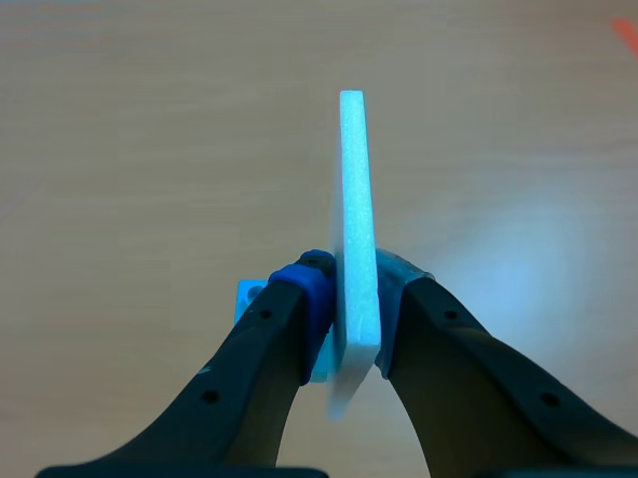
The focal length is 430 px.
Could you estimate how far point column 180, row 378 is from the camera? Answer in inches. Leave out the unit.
9
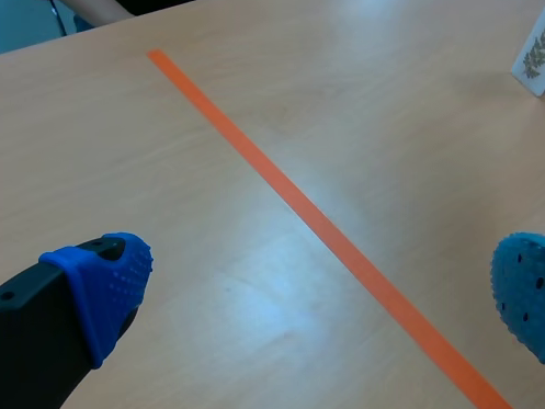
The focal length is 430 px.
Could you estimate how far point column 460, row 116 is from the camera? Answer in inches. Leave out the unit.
18
